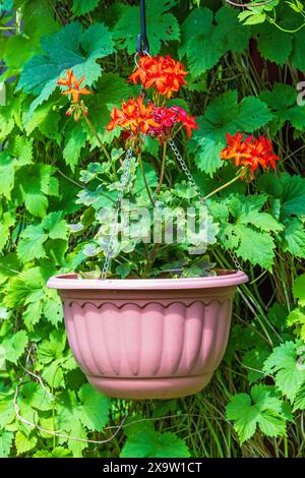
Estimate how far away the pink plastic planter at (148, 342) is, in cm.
179.8
